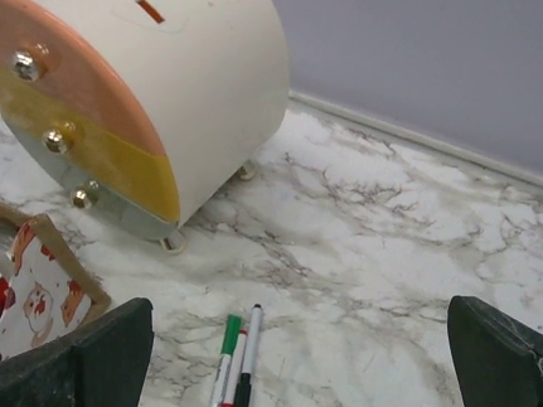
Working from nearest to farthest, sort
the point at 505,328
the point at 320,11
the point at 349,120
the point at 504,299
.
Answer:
the point at 505,328 → the point at 504,299 → the point at 320,11 → the point at 349,120

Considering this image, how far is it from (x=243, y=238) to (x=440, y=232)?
0.22m

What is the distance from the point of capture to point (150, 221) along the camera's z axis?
466mm

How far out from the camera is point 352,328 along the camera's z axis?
1.576 ft

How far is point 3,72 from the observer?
0.44 meters

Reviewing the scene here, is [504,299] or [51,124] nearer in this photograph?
[51,124]

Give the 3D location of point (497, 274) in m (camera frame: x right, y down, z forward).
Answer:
(0.248, 0.077, 0.519)

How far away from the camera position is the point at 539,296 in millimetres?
503

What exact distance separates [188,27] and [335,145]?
0.29 metres

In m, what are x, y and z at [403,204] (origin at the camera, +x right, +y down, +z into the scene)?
(0.157, 0.002, 0.576)

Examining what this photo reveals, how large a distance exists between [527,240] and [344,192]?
221 millimetres

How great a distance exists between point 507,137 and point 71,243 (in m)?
0.52

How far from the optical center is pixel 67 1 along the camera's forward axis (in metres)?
0.36

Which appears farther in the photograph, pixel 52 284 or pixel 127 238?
pixel 127 238

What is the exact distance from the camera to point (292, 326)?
1.579 ft

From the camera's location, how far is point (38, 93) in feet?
1.39

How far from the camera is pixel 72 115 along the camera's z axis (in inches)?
16.22

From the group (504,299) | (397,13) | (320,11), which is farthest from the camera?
(320,11)

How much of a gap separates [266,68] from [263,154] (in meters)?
0.18

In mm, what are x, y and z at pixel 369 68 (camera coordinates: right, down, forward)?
(124, -168, 627)

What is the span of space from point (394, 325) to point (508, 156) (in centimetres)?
29.4

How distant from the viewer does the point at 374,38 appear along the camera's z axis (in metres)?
0.60

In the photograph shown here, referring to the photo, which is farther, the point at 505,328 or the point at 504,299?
the point at 504,299
